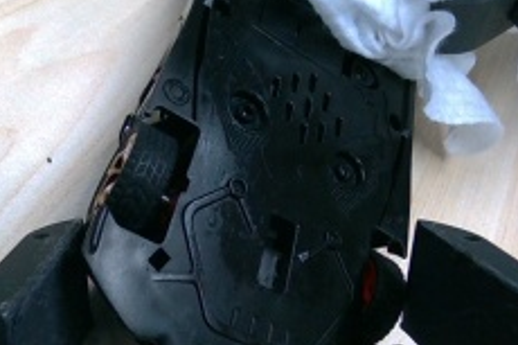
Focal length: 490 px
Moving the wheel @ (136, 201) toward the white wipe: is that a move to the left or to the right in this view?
Right.

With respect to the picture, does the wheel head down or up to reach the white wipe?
Up.

